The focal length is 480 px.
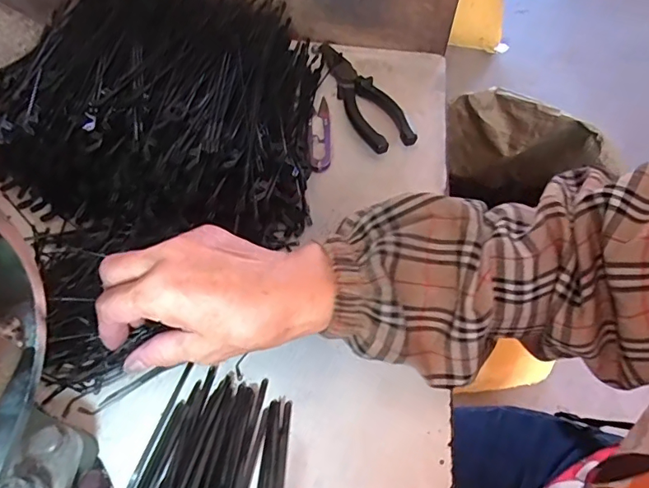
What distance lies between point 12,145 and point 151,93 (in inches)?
4.39

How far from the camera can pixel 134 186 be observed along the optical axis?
0.37 m

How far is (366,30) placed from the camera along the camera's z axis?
0.54 m

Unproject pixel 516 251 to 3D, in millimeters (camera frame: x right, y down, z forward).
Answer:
(110, 4, 277)

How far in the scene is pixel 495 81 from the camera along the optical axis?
1974 millimetres

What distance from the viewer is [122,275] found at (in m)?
0.28

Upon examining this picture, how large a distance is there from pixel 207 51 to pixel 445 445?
0.38m

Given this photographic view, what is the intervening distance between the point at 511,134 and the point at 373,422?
609mm

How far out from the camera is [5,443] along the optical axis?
216 millimetres

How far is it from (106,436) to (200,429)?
0.199 ft

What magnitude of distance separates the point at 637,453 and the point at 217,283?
0.834 feet

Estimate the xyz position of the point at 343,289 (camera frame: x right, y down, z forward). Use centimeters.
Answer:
(1.1, 2.6, 27.0)

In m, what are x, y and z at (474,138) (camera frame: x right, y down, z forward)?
(0.253, -0.178, 0.813)

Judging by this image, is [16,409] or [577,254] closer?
[16,409]

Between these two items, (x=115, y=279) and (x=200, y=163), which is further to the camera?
(x=200, y=163)

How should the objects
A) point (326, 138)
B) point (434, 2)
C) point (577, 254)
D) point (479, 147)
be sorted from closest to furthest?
point (577, 254), point (326, 138), point (434, 2), point (479, 147)

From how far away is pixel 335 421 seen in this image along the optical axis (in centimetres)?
31.5

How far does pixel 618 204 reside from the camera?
265 mm

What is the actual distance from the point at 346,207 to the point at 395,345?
0.17 m

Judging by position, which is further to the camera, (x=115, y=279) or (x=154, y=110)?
(x=154, y=110)

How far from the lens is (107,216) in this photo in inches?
14.98

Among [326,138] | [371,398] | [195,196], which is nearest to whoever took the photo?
[371,398]

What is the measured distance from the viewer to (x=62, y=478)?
263 mm
